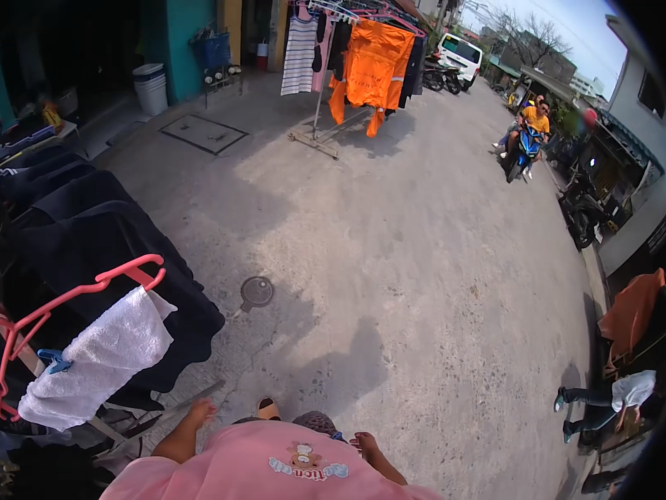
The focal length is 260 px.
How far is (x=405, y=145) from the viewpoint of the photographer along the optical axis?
8.709ft

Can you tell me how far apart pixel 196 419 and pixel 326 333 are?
98.5 centimetres

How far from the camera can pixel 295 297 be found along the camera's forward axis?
1436 millimetres

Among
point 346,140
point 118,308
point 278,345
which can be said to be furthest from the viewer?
point 346,140

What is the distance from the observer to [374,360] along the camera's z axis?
1.32 meters

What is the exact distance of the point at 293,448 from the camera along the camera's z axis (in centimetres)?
26.9

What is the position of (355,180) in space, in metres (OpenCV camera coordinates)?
(0.193, -0.588, 2.098)

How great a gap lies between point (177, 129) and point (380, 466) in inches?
118.54

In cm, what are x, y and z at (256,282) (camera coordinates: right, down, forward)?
(-44.4, 19.1, 142.5)

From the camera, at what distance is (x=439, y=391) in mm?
1256

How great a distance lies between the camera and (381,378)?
4.135 feet

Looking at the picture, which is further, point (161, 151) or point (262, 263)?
point (161, 151)

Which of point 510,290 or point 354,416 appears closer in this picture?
point 354,416

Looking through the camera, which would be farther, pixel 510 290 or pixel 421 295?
pixel 510 290

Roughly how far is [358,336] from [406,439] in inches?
26.50

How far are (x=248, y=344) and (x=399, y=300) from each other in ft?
3.09

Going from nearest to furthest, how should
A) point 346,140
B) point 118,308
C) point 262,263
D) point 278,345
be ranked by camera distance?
1. point 118,308
2. point 278,345
3. point 262,263
4. point 346,140

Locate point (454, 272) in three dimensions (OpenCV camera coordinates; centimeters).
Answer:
(93.9, 17.0, 179.3)

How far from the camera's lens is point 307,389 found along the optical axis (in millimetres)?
1142

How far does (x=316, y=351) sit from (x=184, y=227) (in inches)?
45.31

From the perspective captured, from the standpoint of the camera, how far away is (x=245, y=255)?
1499 millimetres

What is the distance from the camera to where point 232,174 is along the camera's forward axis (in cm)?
185.2

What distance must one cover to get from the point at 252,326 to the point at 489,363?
5.228 feet
